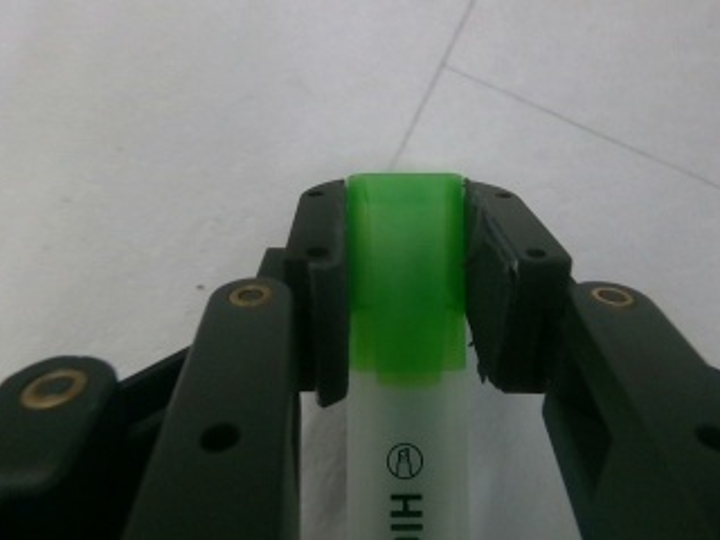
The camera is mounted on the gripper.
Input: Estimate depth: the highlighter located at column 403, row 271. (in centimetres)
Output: It's roughly 9.3 centimetres from the lens.
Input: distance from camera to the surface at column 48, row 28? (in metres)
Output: Looks like 0.128 metres.
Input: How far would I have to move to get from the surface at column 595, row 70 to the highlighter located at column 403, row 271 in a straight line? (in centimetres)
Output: 7.2 centimetres
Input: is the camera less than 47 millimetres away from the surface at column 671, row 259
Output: No.
